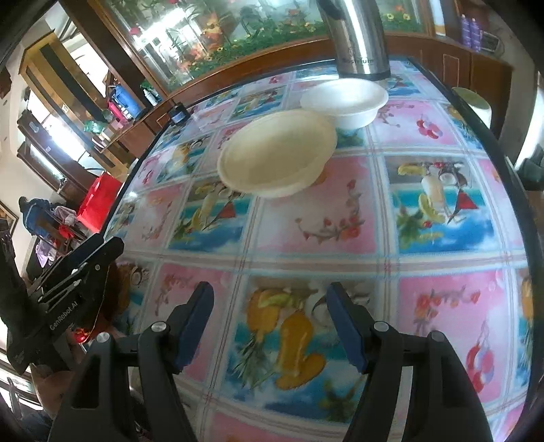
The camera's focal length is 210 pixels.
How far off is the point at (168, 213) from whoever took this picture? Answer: roughly 0.323 meters
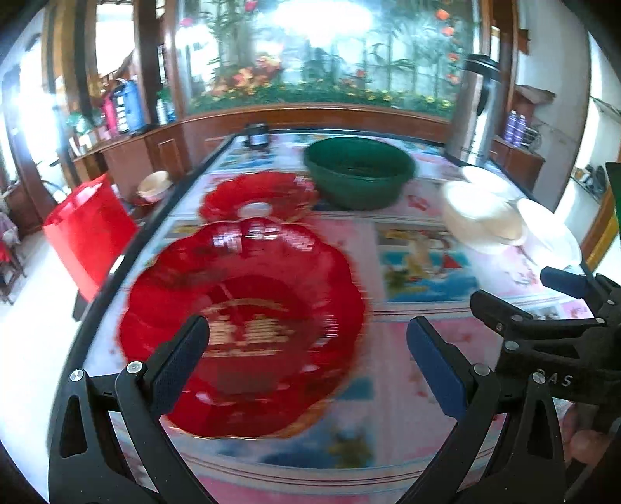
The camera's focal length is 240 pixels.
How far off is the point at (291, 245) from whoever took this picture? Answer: roughly 0.227 meters
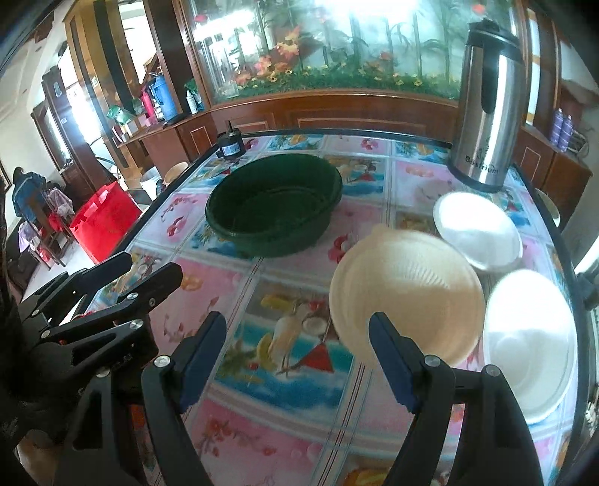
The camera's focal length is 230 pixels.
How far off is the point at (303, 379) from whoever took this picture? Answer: roughly 0.188 meters
